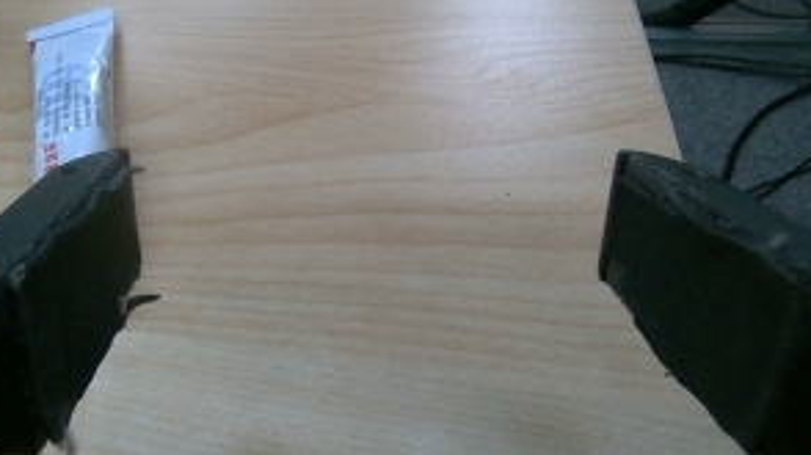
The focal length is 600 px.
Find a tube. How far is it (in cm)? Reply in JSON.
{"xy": [67, 95], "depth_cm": 18.4}
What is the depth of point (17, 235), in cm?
7.2
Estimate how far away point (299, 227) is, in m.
0.16
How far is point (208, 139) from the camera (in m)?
0.19
